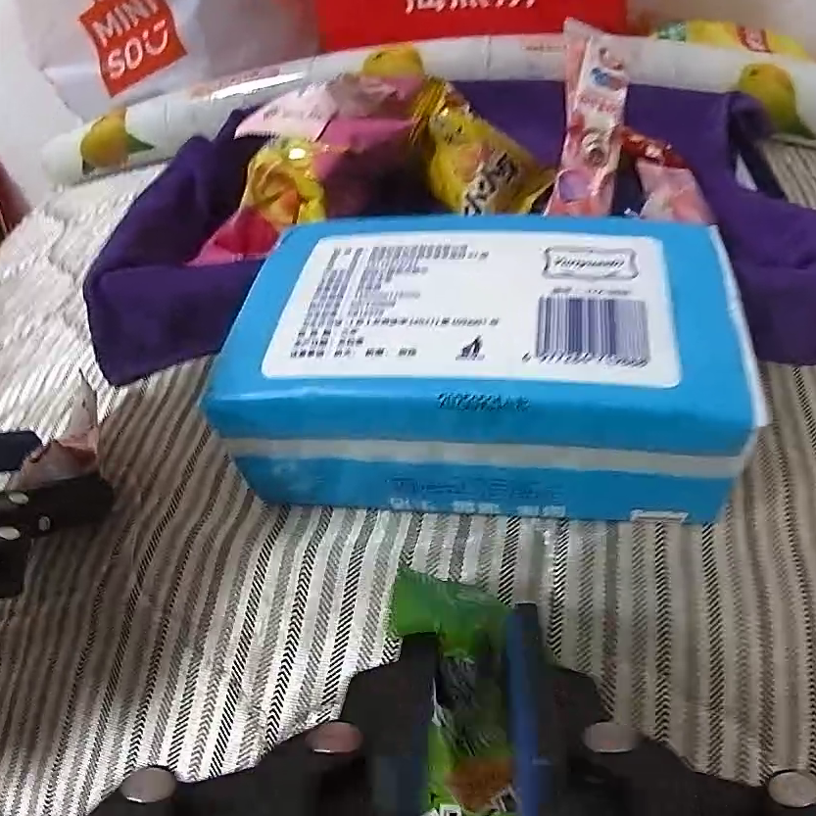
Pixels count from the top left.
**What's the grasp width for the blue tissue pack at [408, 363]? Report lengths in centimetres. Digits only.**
9.7

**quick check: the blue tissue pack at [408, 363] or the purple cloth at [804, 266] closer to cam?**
blue tissue pack

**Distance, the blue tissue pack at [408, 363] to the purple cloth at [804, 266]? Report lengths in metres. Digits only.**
0.167

